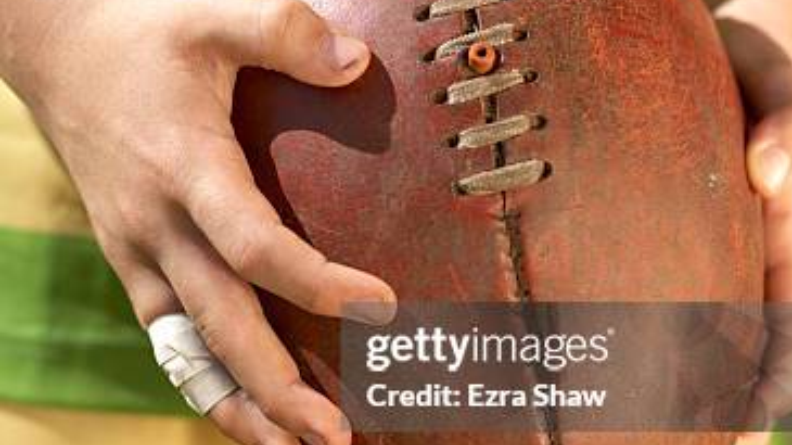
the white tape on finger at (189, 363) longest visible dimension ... 3 cm
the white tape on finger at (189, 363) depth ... 94 cm
